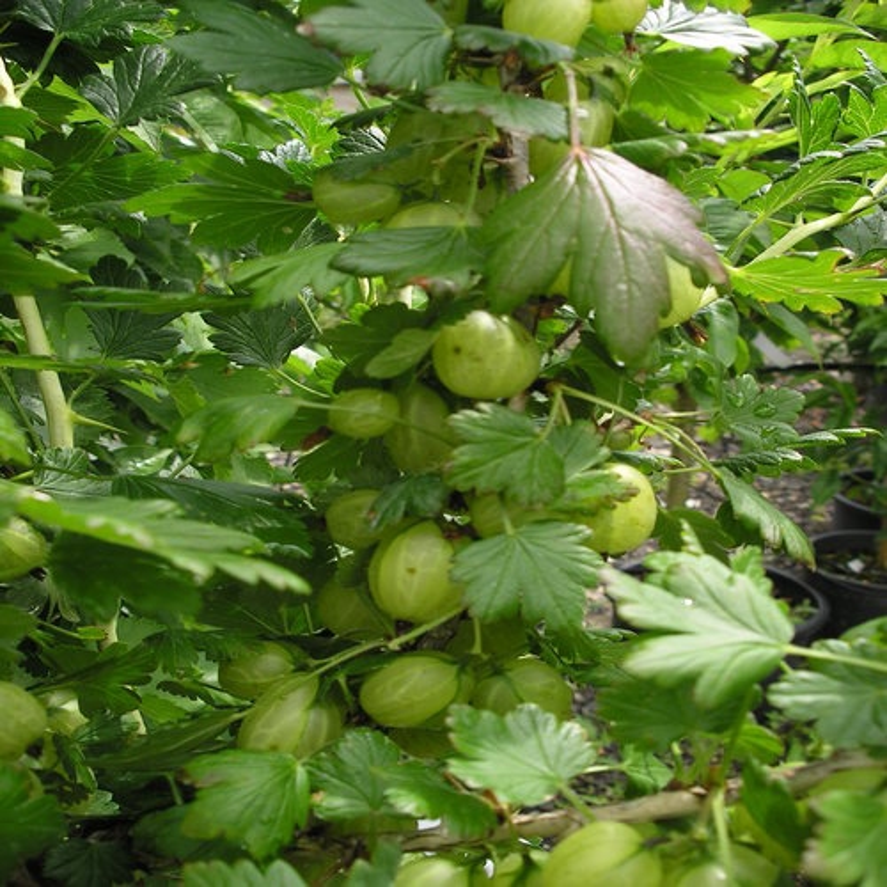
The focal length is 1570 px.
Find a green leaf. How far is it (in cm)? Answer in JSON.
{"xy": [162, 534], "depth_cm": 30.5}
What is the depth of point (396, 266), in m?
0.35
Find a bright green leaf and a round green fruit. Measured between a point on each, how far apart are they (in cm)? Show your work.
Bright green leaf: pixel (703, 627), depth ≈ 31.0 cm
Round green fruit: pixel (414, 690), depth ≈ 36.1 cm
Offset across the image ≈ 6.2 cm
Depth offset = 36.1 - 31.0 = 5.1 cm
Distance = √(offset across the image² + depth offset²) = √(6.2² + 5.1²) = 8.0 cm
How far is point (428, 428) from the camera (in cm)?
38.1
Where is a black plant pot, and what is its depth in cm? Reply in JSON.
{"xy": [783, 593], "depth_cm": 129.8}
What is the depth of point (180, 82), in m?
0.49
